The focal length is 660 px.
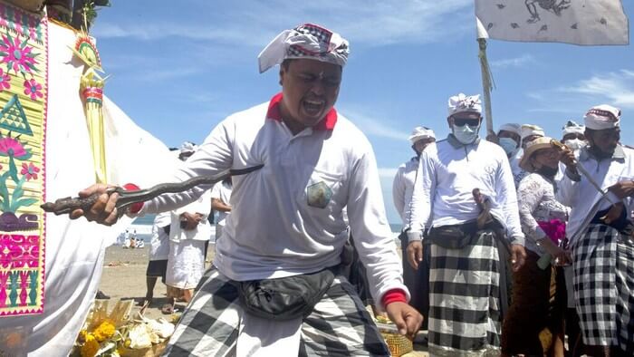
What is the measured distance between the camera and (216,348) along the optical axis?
2.82 metres

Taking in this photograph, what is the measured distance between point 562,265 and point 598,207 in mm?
842

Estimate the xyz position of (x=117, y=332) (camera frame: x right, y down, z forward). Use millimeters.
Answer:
(-1593, 1225, 5254)

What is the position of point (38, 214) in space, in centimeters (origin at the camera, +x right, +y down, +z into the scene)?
(-158, 20, 374)

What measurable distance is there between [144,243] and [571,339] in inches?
1347

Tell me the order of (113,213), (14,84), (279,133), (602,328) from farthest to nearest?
(602,328) → (14,84) → (279,133) → (113,213)

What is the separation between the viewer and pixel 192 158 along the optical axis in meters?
3.13

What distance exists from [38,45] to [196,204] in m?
5.02

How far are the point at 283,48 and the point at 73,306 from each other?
2.03 metres

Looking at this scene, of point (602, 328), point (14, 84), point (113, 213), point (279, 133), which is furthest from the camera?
point (602, 328)

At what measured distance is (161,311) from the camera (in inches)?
350

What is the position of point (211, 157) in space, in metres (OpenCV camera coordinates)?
(-0.49, -0.10, 3.09)

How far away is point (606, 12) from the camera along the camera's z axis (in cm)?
686

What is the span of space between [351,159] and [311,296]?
2.19 ft

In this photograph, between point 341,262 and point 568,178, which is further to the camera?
point 568,178

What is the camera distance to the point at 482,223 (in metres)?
5.50

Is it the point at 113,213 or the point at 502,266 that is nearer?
the point at 113,213

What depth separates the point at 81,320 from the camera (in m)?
3.93

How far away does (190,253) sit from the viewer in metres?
9.05

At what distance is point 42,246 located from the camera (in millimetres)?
3734

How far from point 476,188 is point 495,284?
32.1 inches

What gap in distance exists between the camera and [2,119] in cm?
364

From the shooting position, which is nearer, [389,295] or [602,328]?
[389,295]
